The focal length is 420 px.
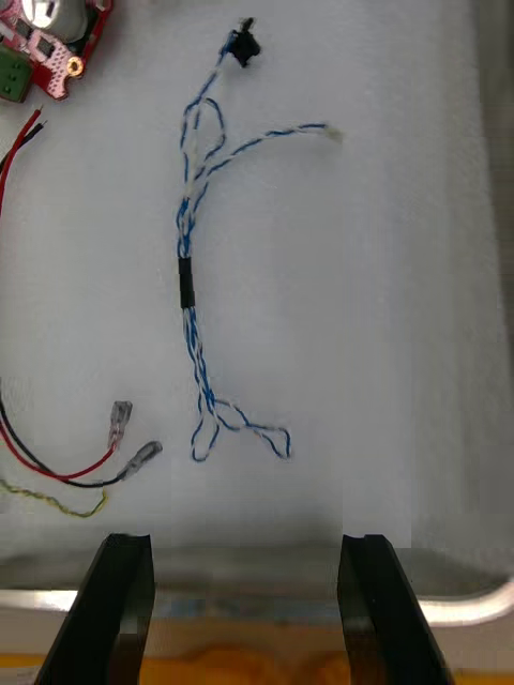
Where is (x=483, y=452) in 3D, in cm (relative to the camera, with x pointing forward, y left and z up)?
(16.5, -9.2, -4.3)

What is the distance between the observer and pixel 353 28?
144mm

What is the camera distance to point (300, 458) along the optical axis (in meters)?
0.175

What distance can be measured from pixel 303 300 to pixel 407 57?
9.0 cm

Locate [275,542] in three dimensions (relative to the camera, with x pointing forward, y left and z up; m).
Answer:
(0.182, -0.012, -0.086)

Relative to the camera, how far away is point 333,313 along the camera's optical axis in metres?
0.163

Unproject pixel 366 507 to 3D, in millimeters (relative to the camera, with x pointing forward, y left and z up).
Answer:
(174, -49, -69)

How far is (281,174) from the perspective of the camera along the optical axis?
15.7cm

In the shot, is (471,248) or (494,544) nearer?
(471,248)

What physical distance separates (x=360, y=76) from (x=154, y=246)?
0.098m

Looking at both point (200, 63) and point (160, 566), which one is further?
point (160, 566)

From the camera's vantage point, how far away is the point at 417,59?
0.143 m

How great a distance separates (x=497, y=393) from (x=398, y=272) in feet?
0.198

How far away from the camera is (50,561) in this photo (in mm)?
193

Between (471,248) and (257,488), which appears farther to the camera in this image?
(257,488)

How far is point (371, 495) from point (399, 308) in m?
0.077

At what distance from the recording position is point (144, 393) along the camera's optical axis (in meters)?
0.182

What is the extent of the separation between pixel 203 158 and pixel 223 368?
8.2cm

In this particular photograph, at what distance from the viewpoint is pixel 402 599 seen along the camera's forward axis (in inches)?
3.34

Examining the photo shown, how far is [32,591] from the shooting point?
18.3 centimetres

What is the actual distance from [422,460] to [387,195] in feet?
0.340
